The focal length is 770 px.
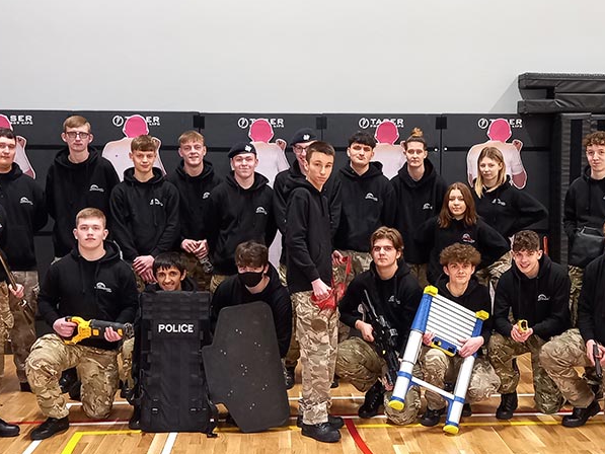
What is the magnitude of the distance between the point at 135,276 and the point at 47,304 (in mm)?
696

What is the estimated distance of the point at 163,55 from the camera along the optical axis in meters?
7.23

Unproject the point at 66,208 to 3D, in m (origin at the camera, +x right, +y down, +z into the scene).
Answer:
(-1.74, -0.14, 5.77)

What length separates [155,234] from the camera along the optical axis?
5437 millimetres

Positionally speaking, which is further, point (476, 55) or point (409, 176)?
point (476, 55)

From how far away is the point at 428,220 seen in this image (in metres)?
5.47

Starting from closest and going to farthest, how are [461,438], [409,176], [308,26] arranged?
[461,438]
[409,176]
[308,26]

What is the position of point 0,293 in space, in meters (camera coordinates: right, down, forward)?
(-1.77, 0.39, 4.59)

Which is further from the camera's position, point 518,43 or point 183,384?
point 518,43

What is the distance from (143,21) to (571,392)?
497cm

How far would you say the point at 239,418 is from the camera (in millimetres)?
4651

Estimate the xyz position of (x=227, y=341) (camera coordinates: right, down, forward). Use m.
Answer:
(-0.46, 0.70, 4.72)

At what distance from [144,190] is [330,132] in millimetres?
1987

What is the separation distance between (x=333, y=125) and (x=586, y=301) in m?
2.92

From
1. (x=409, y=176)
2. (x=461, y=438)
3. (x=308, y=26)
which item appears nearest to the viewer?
(x=461, y=438)

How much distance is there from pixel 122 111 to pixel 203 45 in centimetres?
106

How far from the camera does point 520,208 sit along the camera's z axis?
546 centimetres

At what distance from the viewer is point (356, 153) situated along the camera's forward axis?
5311mm

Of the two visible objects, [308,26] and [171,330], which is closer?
[171,330]

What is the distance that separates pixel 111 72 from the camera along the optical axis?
7.22 metres

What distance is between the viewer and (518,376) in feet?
16.1

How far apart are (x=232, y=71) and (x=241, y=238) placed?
7.92ft

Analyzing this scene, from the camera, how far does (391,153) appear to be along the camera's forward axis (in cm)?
680
